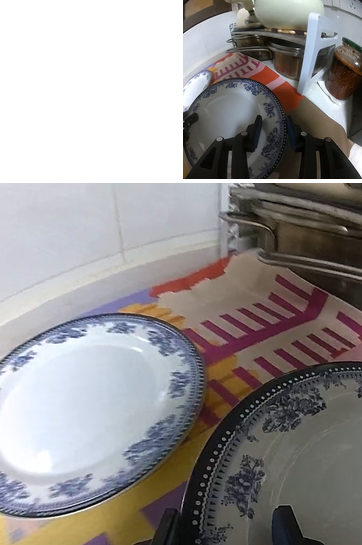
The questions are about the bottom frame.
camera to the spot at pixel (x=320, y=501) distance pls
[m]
0.120 metres
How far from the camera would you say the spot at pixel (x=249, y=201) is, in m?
0.334 metres
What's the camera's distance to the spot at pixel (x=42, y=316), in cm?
31.7 centimetres
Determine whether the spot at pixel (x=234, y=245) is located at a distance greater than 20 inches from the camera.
nope
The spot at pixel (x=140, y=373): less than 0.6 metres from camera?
yep
